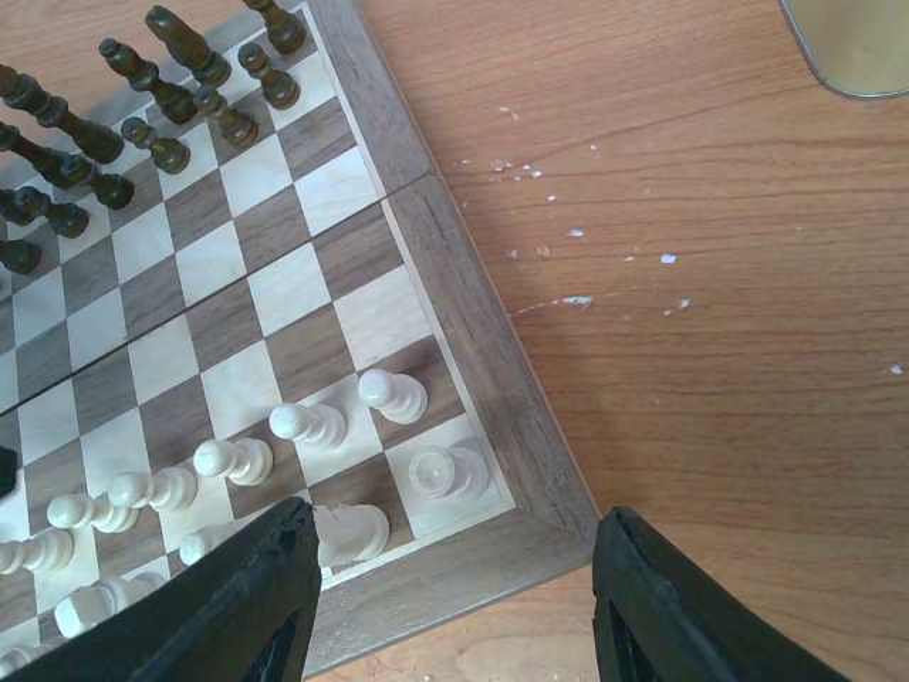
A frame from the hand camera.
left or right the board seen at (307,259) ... left
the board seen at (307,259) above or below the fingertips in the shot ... above
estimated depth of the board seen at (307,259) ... 21.4 cm
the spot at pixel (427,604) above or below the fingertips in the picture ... below
